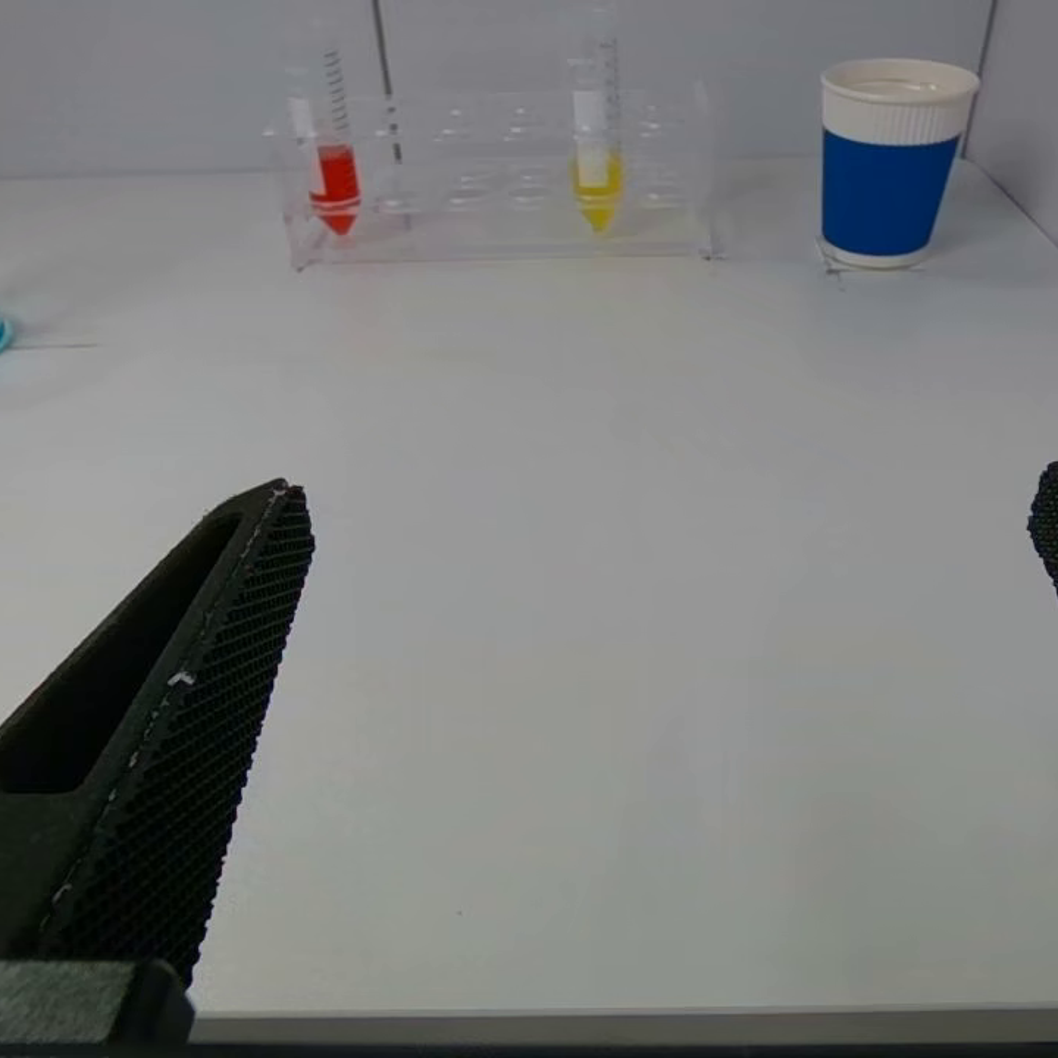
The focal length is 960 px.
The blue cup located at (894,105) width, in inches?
2.5 inches

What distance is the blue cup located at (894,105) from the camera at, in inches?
17.9 inches

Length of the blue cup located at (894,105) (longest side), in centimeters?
10.9 centimeters

